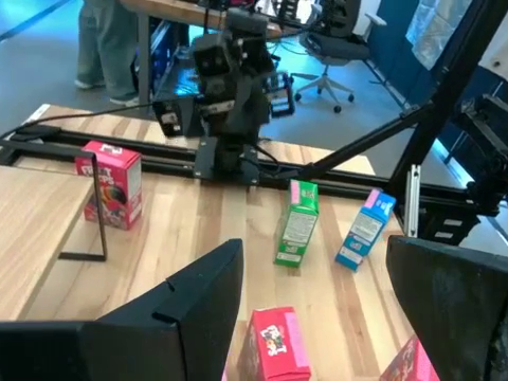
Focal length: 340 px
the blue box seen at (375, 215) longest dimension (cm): 14
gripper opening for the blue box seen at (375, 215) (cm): 4
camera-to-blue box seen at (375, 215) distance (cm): 52
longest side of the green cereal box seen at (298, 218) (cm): 14
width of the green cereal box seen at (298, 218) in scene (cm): 5
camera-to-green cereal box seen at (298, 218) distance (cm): 49
